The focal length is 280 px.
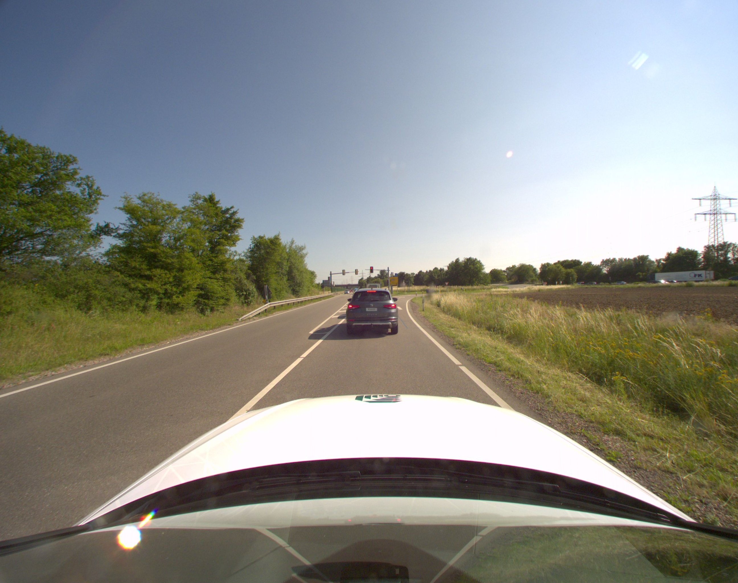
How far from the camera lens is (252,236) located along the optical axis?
2696 cm

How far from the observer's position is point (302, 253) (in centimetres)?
4367

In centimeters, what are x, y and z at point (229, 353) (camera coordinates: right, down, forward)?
(-366, 158, 696)

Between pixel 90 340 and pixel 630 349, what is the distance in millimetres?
13883

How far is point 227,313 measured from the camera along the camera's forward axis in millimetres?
18005

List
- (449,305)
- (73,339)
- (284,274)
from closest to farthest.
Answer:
1. (73,339)
2. (449,305)
3. (284,274)

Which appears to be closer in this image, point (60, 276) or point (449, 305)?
point (60, 276)

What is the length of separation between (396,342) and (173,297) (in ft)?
41.7

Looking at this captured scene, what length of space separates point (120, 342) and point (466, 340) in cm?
1020

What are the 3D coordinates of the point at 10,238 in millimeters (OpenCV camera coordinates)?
(-13602, -1890, 10343)

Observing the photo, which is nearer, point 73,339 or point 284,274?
point 73,339

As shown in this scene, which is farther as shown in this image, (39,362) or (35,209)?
(35,209)

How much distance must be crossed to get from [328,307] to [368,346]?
57.8ft

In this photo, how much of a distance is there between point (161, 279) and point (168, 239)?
108 inches

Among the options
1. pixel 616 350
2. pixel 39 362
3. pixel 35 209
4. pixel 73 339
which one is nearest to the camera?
pixel 616 350

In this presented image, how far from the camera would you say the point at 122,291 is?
37.6ft

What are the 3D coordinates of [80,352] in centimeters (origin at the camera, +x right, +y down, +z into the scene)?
(-750, 159, 705)

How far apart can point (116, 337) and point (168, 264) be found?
676 centimetres

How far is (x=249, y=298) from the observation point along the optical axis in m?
22.1

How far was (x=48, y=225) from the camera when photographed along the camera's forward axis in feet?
34.0

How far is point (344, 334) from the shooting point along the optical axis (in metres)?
9.77

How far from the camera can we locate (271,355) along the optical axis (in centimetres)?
669

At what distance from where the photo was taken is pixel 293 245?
133ft
